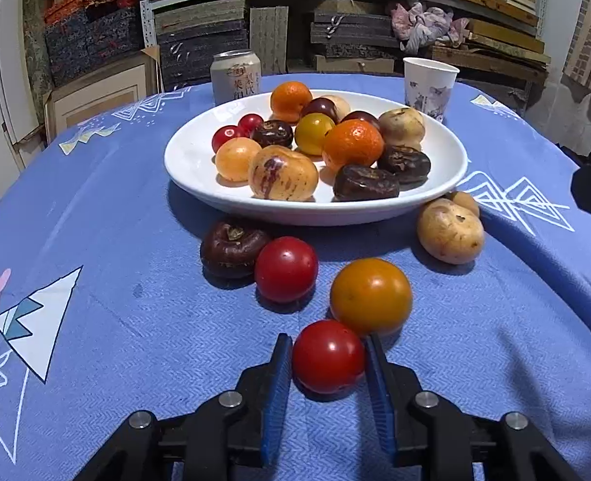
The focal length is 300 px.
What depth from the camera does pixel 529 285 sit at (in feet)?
0.500

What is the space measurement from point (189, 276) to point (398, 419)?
0.142 m

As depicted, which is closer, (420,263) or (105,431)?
(105,431)

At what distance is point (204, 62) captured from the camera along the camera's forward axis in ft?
3.657

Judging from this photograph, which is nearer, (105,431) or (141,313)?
(105,431)

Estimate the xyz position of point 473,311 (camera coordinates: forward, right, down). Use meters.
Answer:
(0.143, 0.099, 0.038)

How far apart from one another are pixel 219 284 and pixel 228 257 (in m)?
0.021

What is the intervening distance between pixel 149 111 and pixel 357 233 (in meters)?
0.449

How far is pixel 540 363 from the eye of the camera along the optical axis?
112 millimetres

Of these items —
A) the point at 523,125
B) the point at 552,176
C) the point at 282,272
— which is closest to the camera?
the point at 282,272

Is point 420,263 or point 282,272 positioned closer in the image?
point 282,272

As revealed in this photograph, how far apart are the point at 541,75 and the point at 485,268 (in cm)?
167.3

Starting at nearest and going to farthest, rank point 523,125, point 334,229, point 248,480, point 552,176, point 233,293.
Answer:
point 248,480 → point 233,293 → point 334,229 → point 552,176 → point 523,125

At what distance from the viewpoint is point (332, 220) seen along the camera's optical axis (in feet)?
0.544

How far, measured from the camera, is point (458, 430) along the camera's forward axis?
5.5 centimetres

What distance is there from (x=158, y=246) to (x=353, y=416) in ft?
0.535

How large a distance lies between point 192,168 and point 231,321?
142 mm

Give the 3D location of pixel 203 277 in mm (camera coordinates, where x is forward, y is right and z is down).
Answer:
(172, -55, 21)

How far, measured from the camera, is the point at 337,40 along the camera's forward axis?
1079 mm

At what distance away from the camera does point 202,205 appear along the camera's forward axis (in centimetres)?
22.6

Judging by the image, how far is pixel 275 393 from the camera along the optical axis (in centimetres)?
8.5

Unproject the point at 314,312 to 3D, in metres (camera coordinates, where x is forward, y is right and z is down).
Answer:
(0.150, 0.009, 0.037)

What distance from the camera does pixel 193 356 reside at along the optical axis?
0.441 ft
